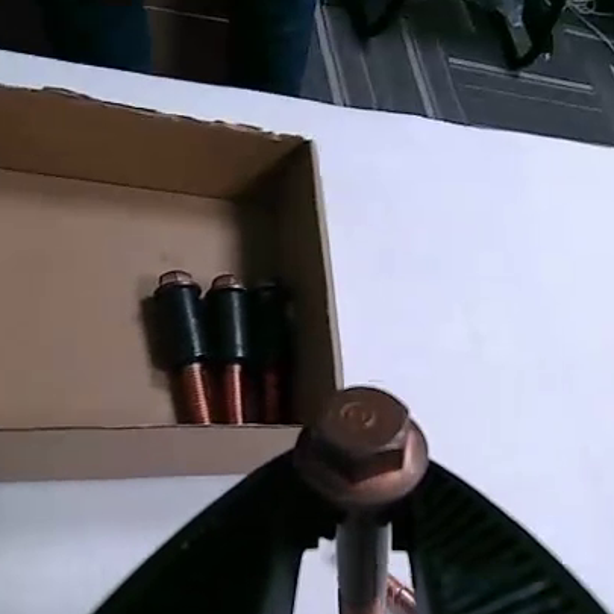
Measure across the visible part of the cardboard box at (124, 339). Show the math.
Physical size: about 16.6 cm
Edge pixels: (124, 106), (124, 475)
Apparent size = 475 - 106 = 369 px
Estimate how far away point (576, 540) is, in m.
0.350
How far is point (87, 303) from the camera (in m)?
0.321
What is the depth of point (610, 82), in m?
2.220
